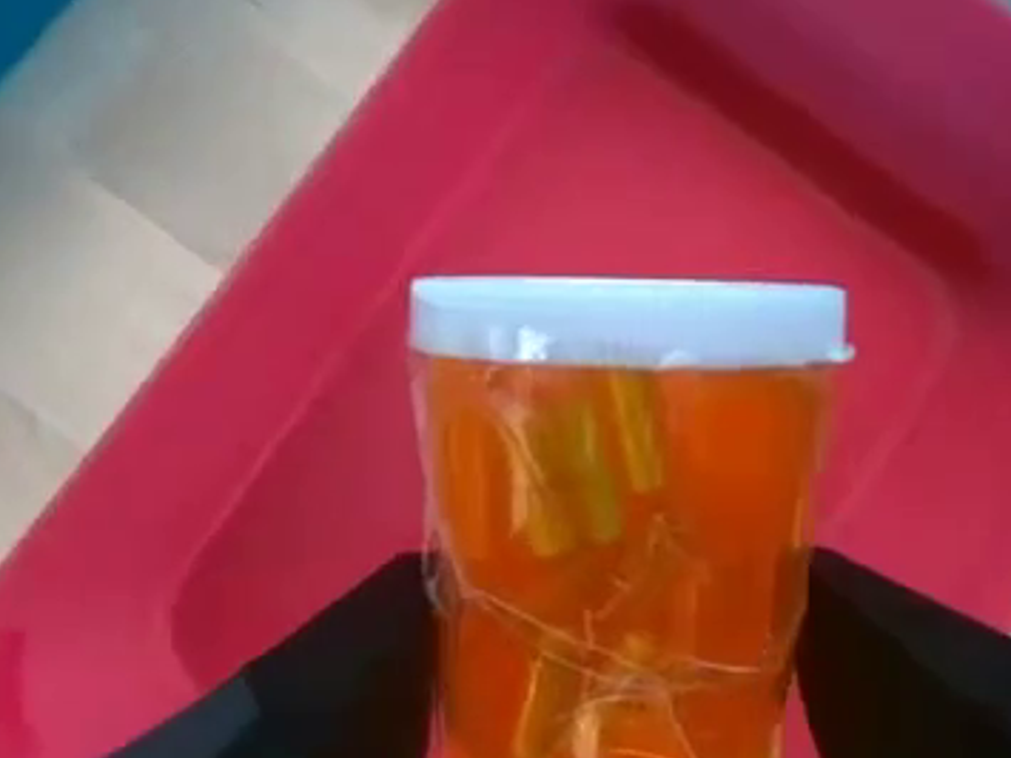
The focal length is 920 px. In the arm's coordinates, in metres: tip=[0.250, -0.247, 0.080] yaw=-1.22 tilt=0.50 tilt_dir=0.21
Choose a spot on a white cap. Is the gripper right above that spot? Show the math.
White cap: pixel (627, 323)
Spot straight below the gripper: (625, 591)
Gap right in the picture ~ -0.005 m
Gap up in the picture ~ 0.023 m
Picture right, in the arm's axes = (cos(yaw), sin(yaw)) = (cos(-1.22), sin(-1.22)) = (0.344, -0.939)
Picture up, in the arm's axes = (-sin(yaw), cos(yaw)) = (0.939, 0.344)
Move = gap right * picture right + gap up * picture up = -0.005 * (0.344, -0.939) + 0.023 * (0.939, 0.344) = (0.020, 0.013) m
Target = tip + move = (0.250, -0.247) + (0.020, 0.013) = (0.270, -0.234) m
Length of the move = sqrt(0.020**2 + 0.013**2) = 0.024 m
Lined up (within 0.02 m)? 0.024 >= 0.02, so no
